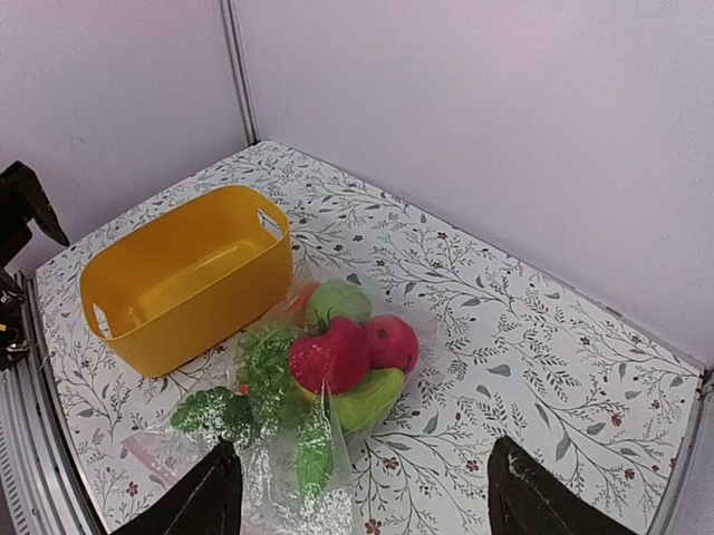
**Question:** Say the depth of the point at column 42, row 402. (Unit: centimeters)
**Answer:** 42.7

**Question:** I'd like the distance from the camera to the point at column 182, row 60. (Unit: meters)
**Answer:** 0.767

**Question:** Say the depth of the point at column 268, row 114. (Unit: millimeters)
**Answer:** 926

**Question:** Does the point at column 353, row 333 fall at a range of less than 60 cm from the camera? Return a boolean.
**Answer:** true

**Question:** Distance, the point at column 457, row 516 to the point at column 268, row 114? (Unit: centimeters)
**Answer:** 95.2

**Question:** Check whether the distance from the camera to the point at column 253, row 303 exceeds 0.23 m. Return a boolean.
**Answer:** true

